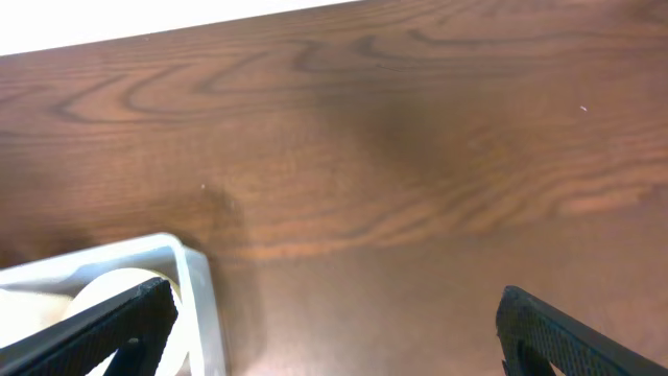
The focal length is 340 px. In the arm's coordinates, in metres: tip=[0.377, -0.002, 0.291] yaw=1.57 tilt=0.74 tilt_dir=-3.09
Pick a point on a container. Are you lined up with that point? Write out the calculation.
Container: at (58, 275)
Going straight down, the gripper lands at: (344, 300)
Offset right in the image ≈ -0.264 m
Offset up in the image ≈ 0.020 m
Image right, in the arm's axes = (cos(yaw), sin(yaw)) = (cos(1.57), sin(1.57)) = (0.001, 1.000)
Image up, in the arm's axes = (-sin(yaw), cos(yaw)) = (-1.000, 0.001)
Move = offset right × image right + offset up × image up = -0.264 × (0.001, 1.000) + 0.020 × (-1.000, 0.001) = (-0.020, -0.264) m
Target = tip + move = (0.377, -0.002) + (-0.020, -0.264) = (0.357, -0.266) m
Length of the move = √((-0.020)² + (-0.264)²) = 0.265 m
Lined up (within 0.02 m)? 0.265 ≥ 0.02, so no
